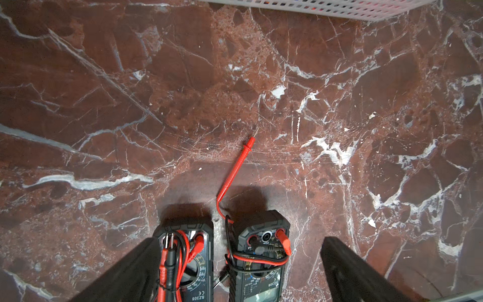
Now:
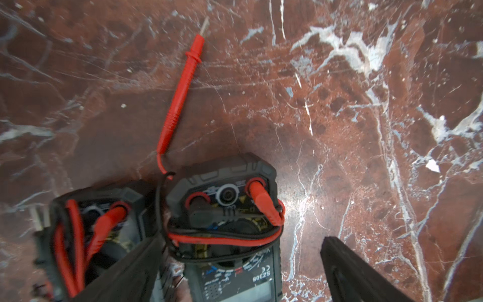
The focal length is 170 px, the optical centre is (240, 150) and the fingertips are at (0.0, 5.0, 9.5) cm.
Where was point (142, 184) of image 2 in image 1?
[208, 220]
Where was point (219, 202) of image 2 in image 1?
[262, 240]
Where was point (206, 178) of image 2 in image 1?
[259, 227]
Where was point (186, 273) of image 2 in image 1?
[236, 278]
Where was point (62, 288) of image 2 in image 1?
[172, 282]
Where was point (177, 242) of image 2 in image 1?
[235, 260]
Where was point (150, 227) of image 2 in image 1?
[212, 248]
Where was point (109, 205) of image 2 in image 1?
[194, 234]
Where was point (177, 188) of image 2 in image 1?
[245, 231]
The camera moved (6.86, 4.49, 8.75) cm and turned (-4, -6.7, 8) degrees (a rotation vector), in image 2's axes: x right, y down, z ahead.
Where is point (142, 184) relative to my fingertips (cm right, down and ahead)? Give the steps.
In image 1: (208, 220)
Lens distortion: small
Corrected for the turn = (208, 220) rotated by (4, 6.7, -8) degrees = (238, 208)
Parallax in x = 238 − 142 = 96 px
Pixels from centre = 238 − 240 = -2 px
Depth = (focal length × move right − pixels from centre × move ahead) ÷ parallax = (170 × 6.86 − (-2) × 8.75) ÷ 96 = (1166.2 − (-17.5)) ÷ 96 = 1183.7 ÷ 96 = 12.3 cm
Right of the camera = (x − centre x) × depth ÷ focal length = (142 − 240) × 12.3 ÷ 170 = -7.1 cm
Down from the camera = (y − centre y) × depth ÷ focal length = (184 − 150) × 12.3 ÷ 170 = 2.5 cm
From the fingertips = (right, down, depth) − fingertips = (-7.1, 2.5, 12.3) − (0.0, 5.0, 9.5) = (-7.1, -2.5, 2.8) cm
Between the fingers? no
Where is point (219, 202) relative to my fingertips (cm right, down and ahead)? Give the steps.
In image 1: (262, 240)
Lens distortion: small
Corrected for the turn = (262, 240) rotated by (4, 6.7, -8) degrees = (293, 222)
Parallax in x = 293 − 219 = 74 px
Pixels from centre = 293 − 240 = 53 px
Depth = (focal length × move right − pixels from centre × move ahead) ÷ parallax = (170 × 6.86 − 53 × 8.75) ÷ 74 = (1166.2 − 463.75) ÷ 74 = 702.45 ÷ 74 = 9.5 cm
Right of the camera ≈ -1.2 cm
Down from the camera ≈ 2.7 cm
From the fingertips = (right, down, depth) − fingertips = (-1.2, 2.7, 9.5) − (0.0, 5.0, 9.5) = (-1.2, -2.3, 0.0) cm
Between the fingers? no
